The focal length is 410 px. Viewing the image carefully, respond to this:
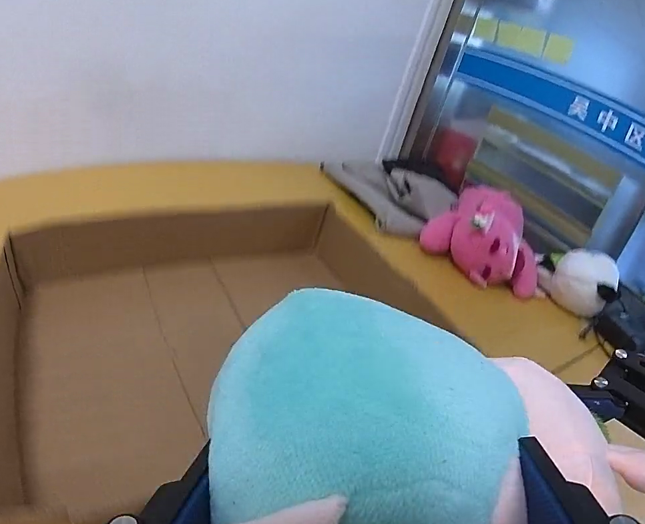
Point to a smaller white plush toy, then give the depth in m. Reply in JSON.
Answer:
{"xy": [582, 278], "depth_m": 0.629}

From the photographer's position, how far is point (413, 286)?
44.3 cm

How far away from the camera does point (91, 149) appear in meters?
0.76

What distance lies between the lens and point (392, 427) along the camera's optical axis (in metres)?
0.08

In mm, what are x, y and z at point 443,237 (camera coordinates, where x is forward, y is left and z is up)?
(718, -215, 48)

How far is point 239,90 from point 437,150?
600mm

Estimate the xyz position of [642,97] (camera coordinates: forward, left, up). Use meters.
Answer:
(0.619, -0.644, 0.384)

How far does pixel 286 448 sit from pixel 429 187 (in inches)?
34.64

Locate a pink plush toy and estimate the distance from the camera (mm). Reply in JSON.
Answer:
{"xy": [479, 239], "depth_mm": 646}

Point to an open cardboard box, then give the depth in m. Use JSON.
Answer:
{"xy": [101, 348], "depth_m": 0.366}

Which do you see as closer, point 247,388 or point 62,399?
point 247,388

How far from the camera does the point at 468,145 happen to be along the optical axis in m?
1.05

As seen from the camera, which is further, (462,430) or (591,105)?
(591,105)

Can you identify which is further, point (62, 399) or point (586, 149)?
point (586, 149)

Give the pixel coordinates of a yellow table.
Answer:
[436,281]

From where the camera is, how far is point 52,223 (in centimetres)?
38.7

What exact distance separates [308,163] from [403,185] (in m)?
0.28

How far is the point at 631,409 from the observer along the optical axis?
0.14m

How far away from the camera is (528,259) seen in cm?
69.1

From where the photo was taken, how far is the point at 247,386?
0.311ft

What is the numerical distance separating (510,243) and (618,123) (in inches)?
16.32
